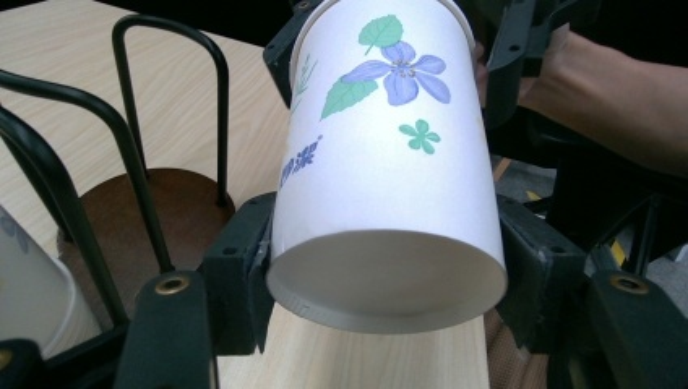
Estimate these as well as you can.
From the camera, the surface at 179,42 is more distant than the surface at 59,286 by 32.8 centimeters.
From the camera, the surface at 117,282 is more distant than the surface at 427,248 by 14.1 centimeters.
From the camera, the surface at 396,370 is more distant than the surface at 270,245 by 13.4 centimeters.
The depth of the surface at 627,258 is 123.8 centimeters.
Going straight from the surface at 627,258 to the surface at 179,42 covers 150.9 centimeters.
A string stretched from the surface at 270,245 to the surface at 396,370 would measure 16.9 centimeters.
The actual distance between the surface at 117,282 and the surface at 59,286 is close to 6.7 centimeters.
